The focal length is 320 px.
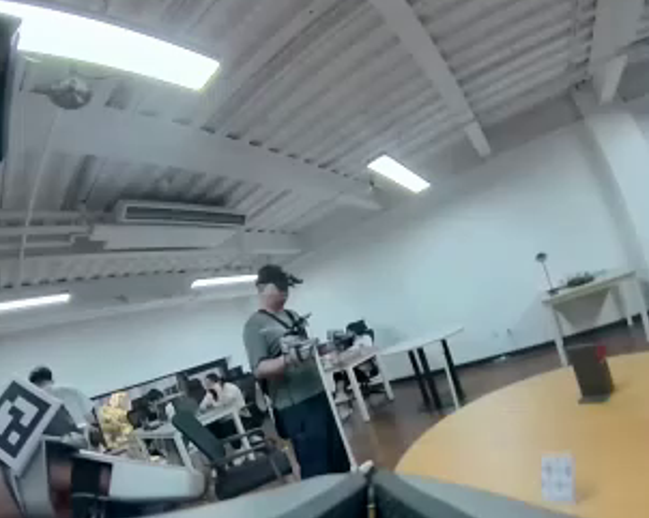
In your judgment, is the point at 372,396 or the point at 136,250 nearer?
the point at 136,250

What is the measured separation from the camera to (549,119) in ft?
11.552

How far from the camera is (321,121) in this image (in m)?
3.019

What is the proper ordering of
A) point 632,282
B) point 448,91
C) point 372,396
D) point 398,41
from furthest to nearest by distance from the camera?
point 372,396, point 632,282, point 448,91, point 398,41

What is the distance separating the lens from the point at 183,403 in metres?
3.483

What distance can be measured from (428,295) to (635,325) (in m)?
2.739

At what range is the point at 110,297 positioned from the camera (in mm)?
4401

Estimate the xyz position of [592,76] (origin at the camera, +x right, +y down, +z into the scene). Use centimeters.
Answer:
(305.5, -231.6, 292.5)

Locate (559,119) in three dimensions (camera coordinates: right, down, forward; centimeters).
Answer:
(292.7, -190.4, 344.8)

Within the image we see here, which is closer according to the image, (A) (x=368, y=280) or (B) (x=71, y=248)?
(B) (x=71, y=248)

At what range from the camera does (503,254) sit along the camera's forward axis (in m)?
3.889

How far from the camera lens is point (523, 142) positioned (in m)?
3.724

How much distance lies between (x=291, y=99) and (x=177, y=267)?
3.890m

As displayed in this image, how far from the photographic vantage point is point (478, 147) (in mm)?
3691

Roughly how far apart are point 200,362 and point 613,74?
7.109 m

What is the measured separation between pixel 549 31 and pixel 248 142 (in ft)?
9.659

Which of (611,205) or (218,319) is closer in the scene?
(611,205)

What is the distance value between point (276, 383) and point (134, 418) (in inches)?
137.85

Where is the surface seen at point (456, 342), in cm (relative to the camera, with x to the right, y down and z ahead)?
(186.9, 116.7, 424.6)

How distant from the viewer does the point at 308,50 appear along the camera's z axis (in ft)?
7.059

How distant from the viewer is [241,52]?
201.8 cm

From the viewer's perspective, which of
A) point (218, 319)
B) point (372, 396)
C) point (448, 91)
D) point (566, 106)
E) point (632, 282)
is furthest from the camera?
point (218, 319)

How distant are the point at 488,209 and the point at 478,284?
102.8cm
